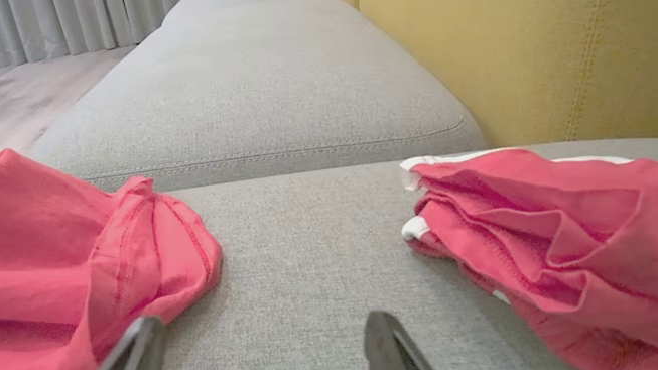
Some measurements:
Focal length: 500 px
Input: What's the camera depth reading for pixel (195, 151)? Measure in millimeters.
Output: About 541 millimetres from the camera.
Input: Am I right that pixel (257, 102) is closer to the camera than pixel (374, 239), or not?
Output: No.
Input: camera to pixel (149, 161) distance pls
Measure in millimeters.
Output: I'd estimate 533 millimetres.
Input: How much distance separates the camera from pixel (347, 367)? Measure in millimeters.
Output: It's roughly 184 millimetres from the lens.
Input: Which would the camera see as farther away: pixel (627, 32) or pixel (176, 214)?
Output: That's pixel (627, 32).
